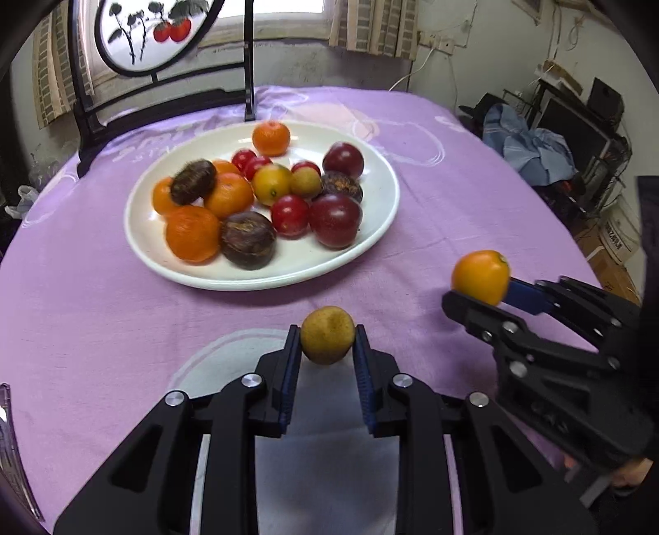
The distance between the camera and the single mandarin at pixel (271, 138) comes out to 9.9 inches.
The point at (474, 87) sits 34.5 inches from the camera.
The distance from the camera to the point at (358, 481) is 4.2 inches.
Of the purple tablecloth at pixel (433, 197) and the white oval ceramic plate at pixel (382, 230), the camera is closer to the white oval ceramic plate.
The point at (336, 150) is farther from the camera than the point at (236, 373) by 3.4 inches.
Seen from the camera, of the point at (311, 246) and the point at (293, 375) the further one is the point at (311, 246).
